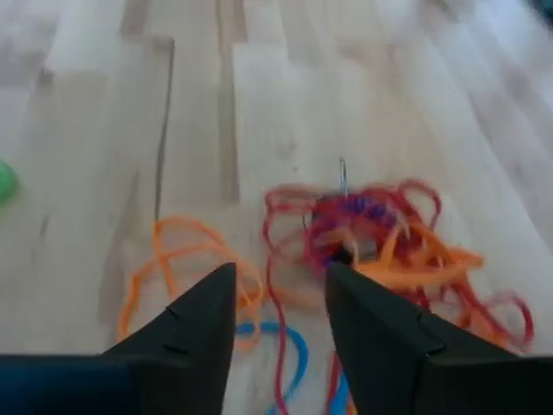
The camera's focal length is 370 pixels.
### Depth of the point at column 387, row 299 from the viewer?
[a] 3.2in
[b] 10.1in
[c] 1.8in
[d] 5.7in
[a]

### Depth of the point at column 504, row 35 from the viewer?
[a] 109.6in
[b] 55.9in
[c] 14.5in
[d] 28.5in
[c]

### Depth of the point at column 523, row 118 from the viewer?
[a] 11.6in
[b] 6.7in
[a]

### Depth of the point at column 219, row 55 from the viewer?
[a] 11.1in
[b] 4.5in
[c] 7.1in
[a]

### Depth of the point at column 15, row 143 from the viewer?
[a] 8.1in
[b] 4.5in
[a]

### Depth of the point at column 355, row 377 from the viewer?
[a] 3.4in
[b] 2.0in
[a]

